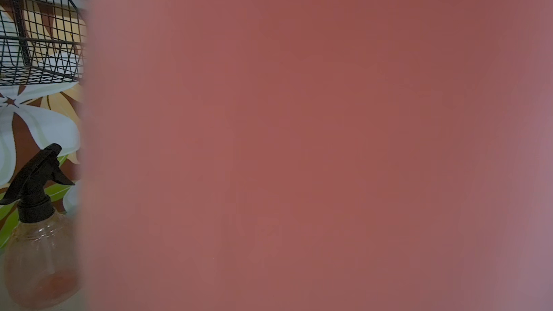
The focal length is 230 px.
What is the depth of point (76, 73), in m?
0.420
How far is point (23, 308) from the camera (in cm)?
30.8
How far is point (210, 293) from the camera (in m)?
0.062
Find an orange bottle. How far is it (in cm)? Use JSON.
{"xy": [37, 259], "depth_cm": 29.2}
